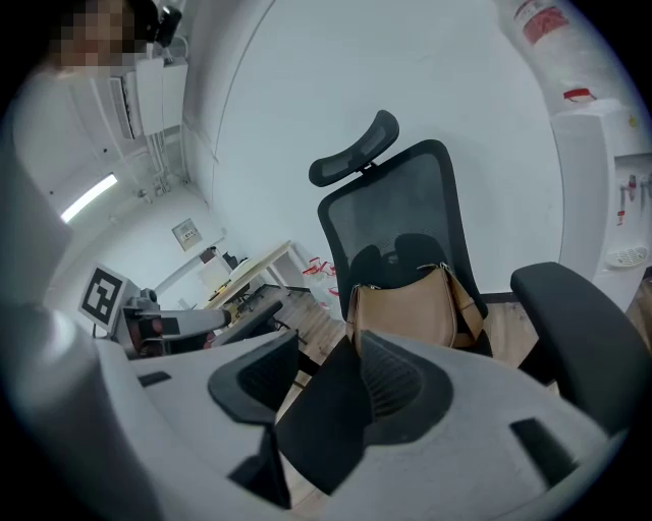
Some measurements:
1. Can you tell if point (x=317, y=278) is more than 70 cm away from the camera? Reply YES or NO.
YES
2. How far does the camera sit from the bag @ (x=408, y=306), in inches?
~13.9 in
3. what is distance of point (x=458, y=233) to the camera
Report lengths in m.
~0.321 m
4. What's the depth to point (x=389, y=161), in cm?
~46.1 cm
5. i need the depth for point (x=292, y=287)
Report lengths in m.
~2.273 m
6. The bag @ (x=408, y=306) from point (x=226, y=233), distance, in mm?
~3506 mm
